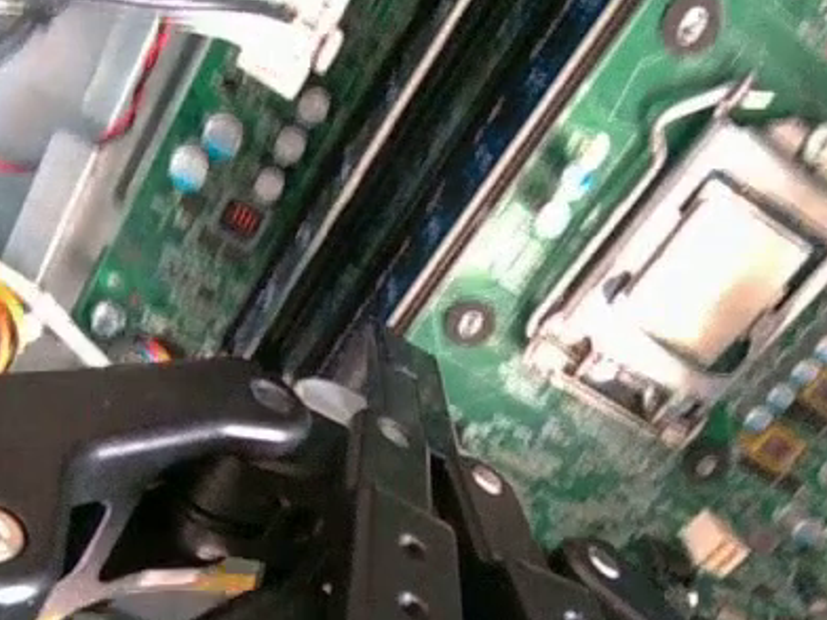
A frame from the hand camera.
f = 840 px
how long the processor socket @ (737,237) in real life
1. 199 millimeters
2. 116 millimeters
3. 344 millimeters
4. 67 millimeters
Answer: 4
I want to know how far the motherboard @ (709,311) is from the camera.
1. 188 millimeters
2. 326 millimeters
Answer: 1
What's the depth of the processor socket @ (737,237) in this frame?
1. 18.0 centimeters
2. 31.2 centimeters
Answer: 1
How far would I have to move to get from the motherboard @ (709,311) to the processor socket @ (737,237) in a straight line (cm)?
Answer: 1.7 centimeters
